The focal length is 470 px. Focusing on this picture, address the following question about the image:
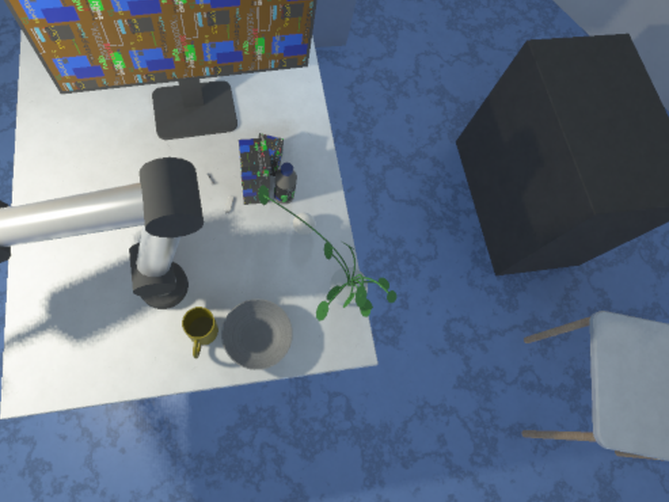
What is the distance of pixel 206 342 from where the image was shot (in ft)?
3.440

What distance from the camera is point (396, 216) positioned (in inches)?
86.46

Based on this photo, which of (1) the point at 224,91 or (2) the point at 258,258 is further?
(1) the point at 224,91

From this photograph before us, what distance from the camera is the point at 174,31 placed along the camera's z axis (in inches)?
39.93

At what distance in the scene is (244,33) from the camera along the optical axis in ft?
3.511

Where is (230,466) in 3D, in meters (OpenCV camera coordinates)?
(-0.393, 0.806, 1.731)

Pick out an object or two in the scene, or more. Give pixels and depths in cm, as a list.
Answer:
- bowl [257, 334]: 109.7 cm
- mug [198, 327]: 108.1 cm
- bottle [285, 183]: 112.9 cm
- monitor [163, 11]: 95.9 cm

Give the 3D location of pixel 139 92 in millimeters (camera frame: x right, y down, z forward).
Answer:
(-547, -441, 1277)

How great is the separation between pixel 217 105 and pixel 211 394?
1107mm

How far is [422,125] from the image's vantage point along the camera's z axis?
7.849ft

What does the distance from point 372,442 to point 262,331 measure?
977 mm

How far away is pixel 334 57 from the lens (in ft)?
8.072

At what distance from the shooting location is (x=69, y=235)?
0.744 metres

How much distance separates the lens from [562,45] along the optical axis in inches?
70.05

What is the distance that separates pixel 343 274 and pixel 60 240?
0.697 metres

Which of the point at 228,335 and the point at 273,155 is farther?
the point at 273,155

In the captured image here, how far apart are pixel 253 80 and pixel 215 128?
199 millimetres
